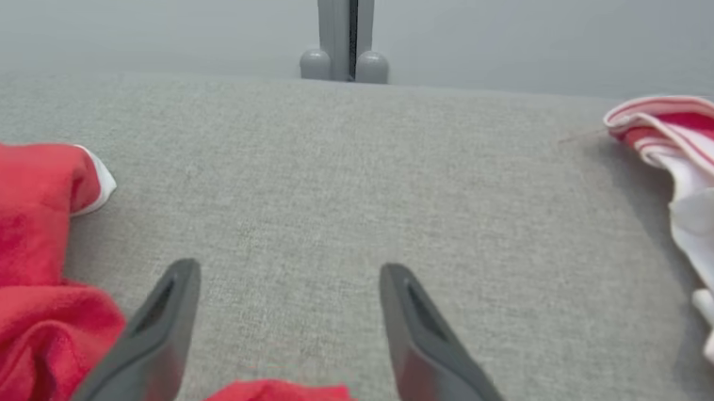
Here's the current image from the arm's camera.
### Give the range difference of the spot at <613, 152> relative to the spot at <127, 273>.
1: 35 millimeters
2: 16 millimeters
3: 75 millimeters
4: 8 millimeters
3: 75 millimeters

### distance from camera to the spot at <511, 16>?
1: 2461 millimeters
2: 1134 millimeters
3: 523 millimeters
3: 523 millimeters

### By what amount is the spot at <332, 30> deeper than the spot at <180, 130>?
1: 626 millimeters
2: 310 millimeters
2: 310 millimeters

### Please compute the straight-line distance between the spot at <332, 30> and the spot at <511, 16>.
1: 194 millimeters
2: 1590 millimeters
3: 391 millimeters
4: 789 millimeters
1: 194 millimeters

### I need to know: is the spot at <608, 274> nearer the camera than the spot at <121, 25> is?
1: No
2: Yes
2: Yes

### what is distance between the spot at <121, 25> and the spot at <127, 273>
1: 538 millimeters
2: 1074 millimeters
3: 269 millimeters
1: 538 millimeters

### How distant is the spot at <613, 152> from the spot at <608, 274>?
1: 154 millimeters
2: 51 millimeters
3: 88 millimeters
3: 88 millimeters

